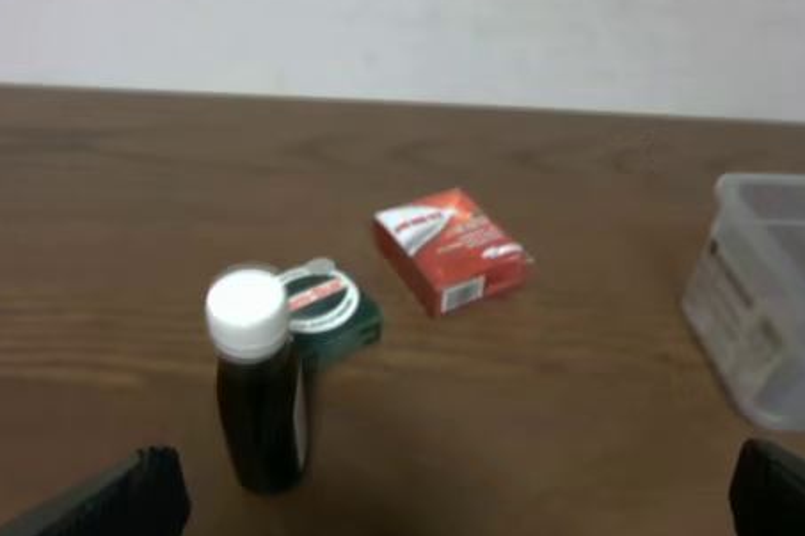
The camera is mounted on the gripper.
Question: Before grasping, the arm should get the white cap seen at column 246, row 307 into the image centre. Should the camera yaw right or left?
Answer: Left

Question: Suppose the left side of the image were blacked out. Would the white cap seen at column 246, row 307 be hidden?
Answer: Yes

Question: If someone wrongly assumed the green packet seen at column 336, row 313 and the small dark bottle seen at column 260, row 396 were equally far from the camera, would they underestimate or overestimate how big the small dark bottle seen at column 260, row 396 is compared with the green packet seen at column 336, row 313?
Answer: Overestimate

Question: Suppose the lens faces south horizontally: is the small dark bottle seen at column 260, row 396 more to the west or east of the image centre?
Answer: East

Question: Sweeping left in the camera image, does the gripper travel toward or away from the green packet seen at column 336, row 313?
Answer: Toward

